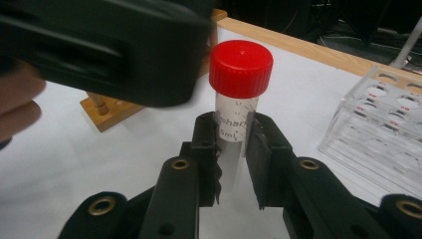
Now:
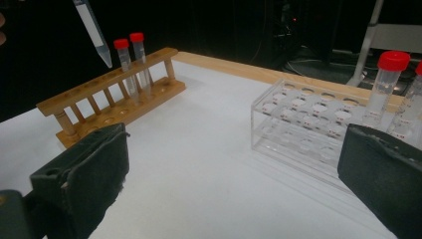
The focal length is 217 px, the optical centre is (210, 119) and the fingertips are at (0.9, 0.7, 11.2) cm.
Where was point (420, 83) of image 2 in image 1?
out of view
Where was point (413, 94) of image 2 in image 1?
out of view
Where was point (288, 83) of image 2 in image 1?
[385, 73]
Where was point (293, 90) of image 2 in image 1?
[394, 84]
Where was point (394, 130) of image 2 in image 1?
out of view
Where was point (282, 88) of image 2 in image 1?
[377, 80]
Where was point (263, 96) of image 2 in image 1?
[355, 89]
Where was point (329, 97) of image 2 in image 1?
out of view
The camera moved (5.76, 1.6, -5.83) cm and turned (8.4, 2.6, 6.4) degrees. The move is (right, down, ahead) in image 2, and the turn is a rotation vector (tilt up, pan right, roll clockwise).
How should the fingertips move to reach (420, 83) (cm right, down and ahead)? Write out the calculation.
Match in image 1: out of view, so can't triangulate
Depth by eye: about 18.4 cm
Right of the camera = (x - centre x) * depth / focal length = (420 - 210) * 18.4 / 217 = 17.8 cm
Down from the camera = (y - centre y) * depth / focal length = (83 - 119) * 18.4 / 217 = -3.1 cm
From the fingertips = (right, down, depth) - fingertips = (17.8, -3.1, 18.4) - (0.9, 0.7, 11.2) = (16.9, -3.8, 7.2) cm
Would closing now pinch that exact spot? no
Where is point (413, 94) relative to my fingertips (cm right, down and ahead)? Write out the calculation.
Match in image 1: out of view, so can't triangulate
Depth by eye: about 19.1 cm
Right of the camera = (x - centre x) * depth / focal length = (413 - 210) * 19.1 / 217 = 17.9 cm
Down from the camera = (y - centre y) * depth / focal length = (94 - 119) * 19.1 / 217 = -2.2 cm
From the fingertips = (right, down, depth) - fingertips = (17.9, -2.2, 19.1) - (0.9, 0.7, 11.2) = (17.0, -2.9, 7.9) cm
Would closing now pinch that exact spot? no
